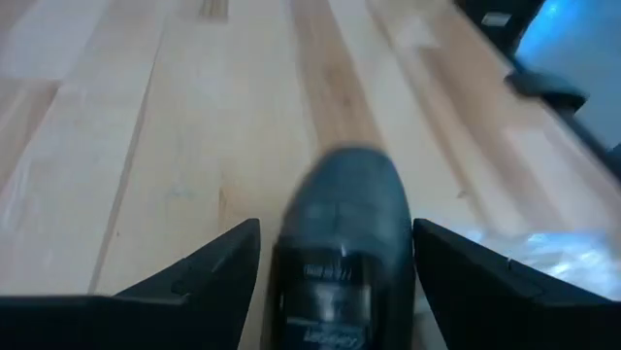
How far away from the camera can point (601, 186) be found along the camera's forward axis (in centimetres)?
18.5

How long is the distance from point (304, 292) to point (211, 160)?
3.66 inches

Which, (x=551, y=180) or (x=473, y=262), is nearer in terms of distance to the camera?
(x=473, y=262)

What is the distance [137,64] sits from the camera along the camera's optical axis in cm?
19.3

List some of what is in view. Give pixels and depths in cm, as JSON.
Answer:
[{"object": "dark toiletry", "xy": [344, 219], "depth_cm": 9.4}]

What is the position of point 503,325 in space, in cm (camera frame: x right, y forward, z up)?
(3.9, 6.4, -3.0)

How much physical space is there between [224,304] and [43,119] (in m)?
0.154

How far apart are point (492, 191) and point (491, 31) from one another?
0.214 metres

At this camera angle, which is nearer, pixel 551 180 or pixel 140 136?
pixel 140 136

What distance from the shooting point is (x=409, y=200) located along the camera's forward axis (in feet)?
0.516

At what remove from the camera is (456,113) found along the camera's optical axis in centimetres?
20.9

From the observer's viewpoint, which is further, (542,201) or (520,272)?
(542,201)

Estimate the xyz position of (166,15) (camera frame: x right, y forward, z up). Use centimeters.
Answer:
(-11.0, 23.3, 12.2)

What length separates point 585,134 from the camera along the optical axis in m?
0.215

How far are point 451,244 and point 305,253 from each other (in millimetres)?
40

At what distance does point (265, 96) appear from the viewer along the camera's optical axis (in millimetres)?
191

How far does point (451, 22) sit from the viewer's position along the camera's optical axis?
30.0cm

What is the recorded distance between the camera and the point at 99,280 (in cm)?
11.3
